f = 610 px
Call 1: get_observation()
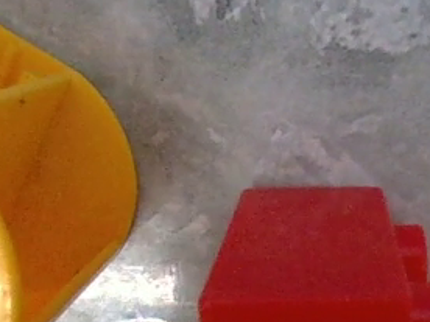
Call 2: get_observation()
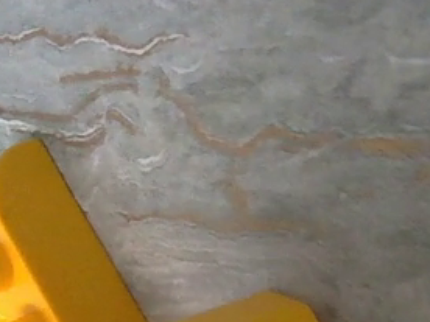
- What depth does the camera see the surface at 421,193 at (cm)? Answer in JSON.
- {"answer_cm": 9.3}
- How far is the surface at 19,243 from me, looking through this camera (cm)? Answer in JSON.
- {"answer_cm": 12.7}
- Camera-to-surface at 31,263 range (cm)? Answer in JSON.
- {"answer_cm": 12.6}
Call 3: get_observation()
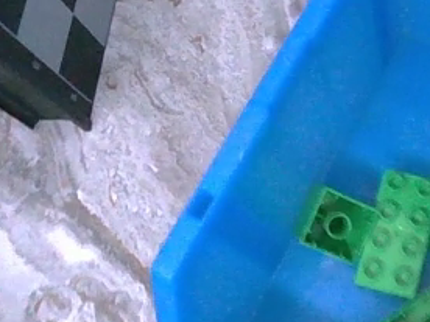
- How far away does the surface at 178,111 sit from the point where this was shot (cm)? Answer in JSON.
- {"answer_cm": 39.4}
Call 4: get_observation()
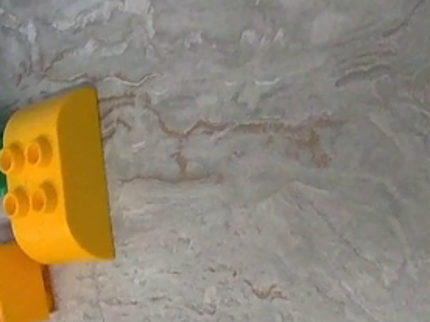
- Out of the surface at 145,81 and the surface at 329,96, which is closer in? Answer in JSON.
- {"answer": "surface at 329,96"}
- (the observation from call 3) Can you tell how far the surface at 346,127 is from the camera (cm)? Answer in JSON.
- {"answer_cm": 34.7}
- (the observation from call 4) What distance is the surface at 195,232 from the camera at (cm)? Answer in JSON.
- {"answer_cm": 20.5}
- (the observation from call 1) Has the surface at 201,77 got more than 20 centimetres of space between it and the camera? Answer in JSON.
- {"answer": false}
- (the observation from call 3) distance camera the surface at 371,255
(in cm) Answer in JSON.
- {"answer_cm": 30.1}
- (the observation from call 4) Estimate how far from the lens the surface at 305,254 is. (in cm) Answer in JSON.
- {"answer_cm": 17.6}
